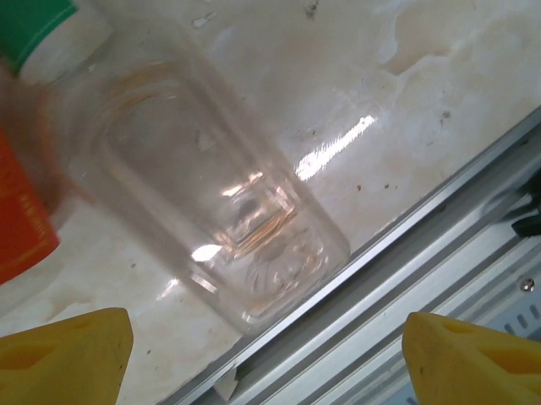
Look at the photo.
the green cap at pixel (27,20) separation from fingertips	4.1 in
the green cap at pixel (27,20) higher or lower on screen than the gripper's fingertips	higher
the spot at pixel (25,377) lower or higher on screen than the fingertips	lower
